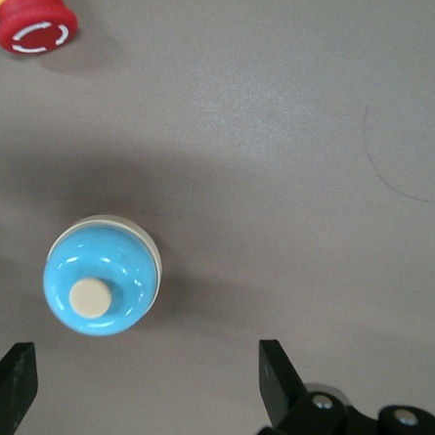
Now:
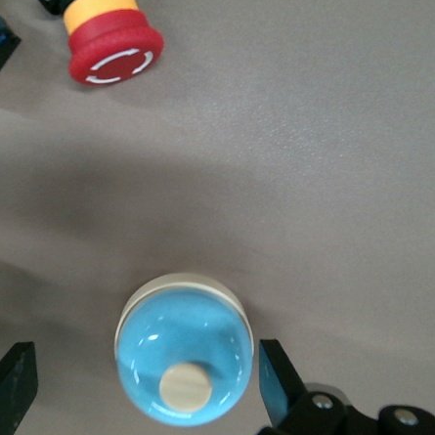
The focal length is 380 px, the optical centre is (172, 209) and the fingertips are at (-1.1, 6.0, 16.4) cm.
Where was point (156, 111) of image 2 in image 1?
[79, 77]
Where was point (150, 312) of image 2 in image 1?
[72, 241]
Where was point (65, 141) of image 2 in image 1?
[4, 102]
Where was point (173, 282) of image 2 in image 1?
[96, 221]
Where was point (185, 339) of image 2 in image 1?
[95, 261]
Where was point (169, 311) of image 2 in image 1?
[87, 241]
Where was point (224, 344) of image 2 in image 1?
[127, 268]
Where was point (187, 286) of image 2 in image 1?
[106, 224]
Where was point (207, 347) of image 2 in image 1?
[113, 269]
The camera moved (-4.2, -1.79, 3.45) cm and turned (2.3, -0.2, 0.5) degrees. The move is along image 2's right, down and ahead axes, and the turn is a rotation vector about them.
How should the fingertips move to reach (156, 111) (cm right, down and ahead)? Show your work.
Same point in image 1: (79, 77)
Lens distortion: small
Without the rotation = (79, 77) rotated by (-2.3, 0.2, -0.5) degrees = (81, 95)
Shift in x = 81 − 156 = -75 px
Pixels from centre = 81 − 172 = -91 px
Depth = (focal length × move right − pixels from centre × move ahead) / shift = (380 × (-4.2) − (-91) × 3.45) / (-75) = (-1596 − (-313.95)) / (-75) = -1282.05 / (-75) = 17.1 cm
Right of the camera = (x − centre x) × depth / focal length = (156 − 172) × 17.1 / 380 = -0.7 cm
Down from the camera = (y − centre y) × depth / focal length = (111 − 209) × 17.1 / 380 = -4.4 cm
Offset = (right, down, depth) − fingertips = (-0.7, -4.4, 17.1) − (-1.1, 6.0, 16.4) = (0.4, -10.4, 0.7) cm
If I closed now, would that point be between the fingertips? no
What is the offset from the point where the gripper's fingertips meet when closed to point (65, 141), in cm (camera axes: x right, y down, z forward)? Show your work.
Same point in image 1: (4, 102)
Lens distortion: small
Without the rotation = (4, 102) rotated by (-2.3, 0.2, -0.5) degrees = (6, 120)
Shift in x = 6 − 65 = -59 px
Pixels from centre = 6 − 172 = -166 px
Depth = (focal length × move right − pixels from centre × move ahead) / shift = (380 × (-4.2) − (-166) × 3.45) / (-59) = (-1596 − (-572.7)) / (-59) = -1023.3 / (-59) = 17.3 cm
Right of the camera = (x − centre x) × depth / focal length = (65 − 172) × 17.3 / 380 = -4.9 cm
Down from the camera = (y − centre y) × depth / focal length = (141 − 209) × 17.3 / 380 = -3.1 cm
Offset = (right, down, depth) − fingertips = (-4.9, -3.1, 17.3) − (-1.1, 6.0, 16.4) = (-3.8, -9.1, 0.9) cm
If I closed now, would that point be between the fingertips? no
